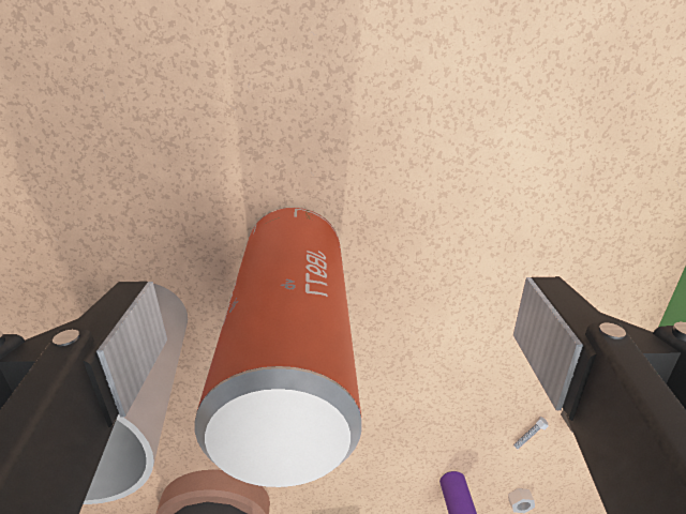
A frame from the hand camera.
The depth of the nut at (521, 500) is 14.6 inches.
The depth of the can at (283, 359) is 5.0 inches.
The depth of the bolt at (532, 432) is 13.2 inches.
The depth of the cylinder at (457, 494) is 13.5 inches.
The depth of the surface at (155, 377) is 8.0 inches.
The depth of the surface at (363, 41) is 7.9 inches.
